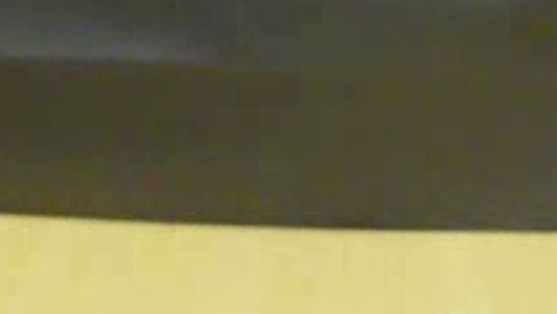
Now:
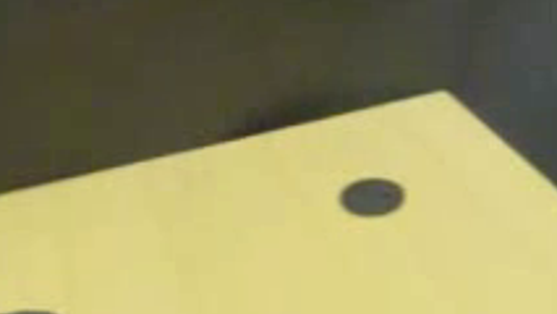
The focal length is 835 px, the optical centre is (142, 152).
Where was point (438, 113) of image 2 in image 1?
out of view
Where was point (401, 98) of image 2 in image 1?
out of view
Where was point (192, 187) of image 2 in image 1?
[540, 280]
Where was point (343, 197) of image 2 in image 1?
out of view
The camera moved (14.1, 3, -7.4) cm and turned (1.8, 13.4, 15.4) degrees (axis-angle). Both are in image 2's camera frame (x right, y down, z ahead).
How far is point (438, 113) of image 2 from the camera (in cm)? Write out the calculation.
Match in image 1: out of view, so can't triangulate
Depth by eye ≈ 75.0 cm
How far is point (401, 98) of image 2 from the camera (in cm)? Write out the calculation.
Match in image 1: out of view, so can't triangulate
Depth by eye ≈ 78.2 cm
